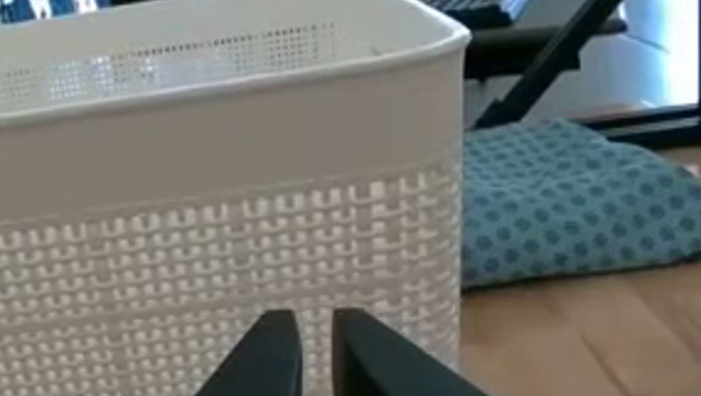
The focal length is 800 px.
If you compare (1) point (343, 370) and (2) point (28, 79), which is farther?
(2) point (28, 79)

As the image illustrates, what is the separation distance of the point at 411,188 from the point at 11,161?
83 mm

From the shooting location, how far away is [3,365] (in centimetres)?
17.4

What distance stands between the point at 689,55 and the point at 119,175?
2.836 ft

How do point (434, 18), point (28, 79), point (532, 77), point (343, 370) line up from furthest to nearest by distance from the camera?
point (532, 77), point (28, 79), point (434, 18), point (343, 370)

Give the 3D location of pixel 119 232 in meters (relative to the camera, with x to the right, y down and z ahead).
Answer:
(-0.049, 0.007, 0.164)

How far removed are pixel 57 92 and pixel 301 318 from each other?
298 millimetres

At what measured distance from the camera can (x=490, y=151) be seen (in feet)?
2.095

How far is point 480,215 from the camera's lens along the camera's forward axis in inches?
21.08

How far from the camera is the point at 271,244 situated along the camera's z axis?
0.558 feet

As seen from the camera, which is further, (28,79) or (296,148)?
(28,79)

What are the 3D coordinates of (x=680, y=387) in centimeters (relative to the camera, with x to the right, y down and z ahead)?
(15.9, 9.3, 41.9)

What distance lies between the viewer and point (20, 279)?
16.6 cm

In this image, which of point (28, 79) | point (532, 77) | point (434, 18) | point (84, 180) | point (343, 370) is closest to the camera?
point (343, 370)

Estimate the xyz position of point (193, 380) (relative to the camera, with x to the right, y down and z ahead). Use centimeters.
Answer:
(-3.7, 4.2, 18.1)

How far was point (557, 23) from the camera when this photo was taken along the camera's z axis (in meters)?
1.094

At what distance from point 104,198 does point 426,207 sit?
6.8cm

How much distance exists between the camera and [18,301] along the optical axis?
16.8 centimetres

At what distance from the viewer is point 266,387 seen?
80 mm

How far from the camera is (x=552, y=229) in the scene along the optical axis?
1.749 ft

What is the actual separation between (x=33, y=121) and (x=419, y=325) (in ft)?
0.316

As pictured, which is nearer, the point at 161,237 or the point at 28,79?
the point at 161,237
